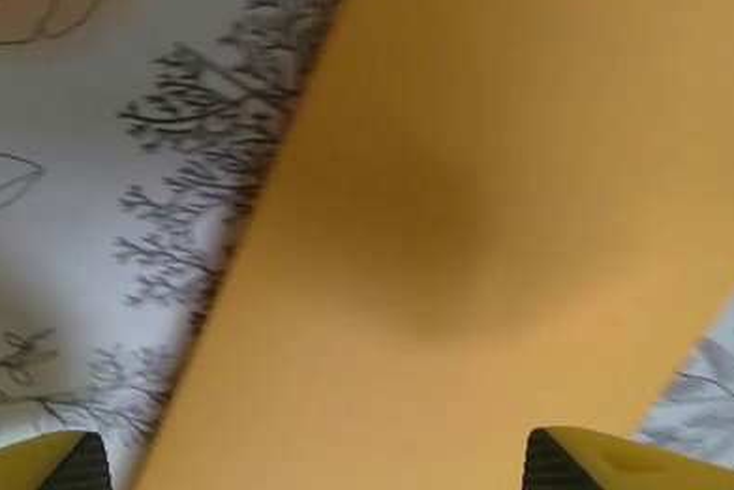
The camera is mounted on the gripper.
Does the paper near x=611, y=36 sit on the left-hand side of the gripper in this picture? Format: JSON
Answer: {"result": false}
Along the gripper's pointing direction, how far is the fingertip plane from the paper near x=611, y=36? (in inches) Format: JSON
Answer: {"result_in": 1.4}
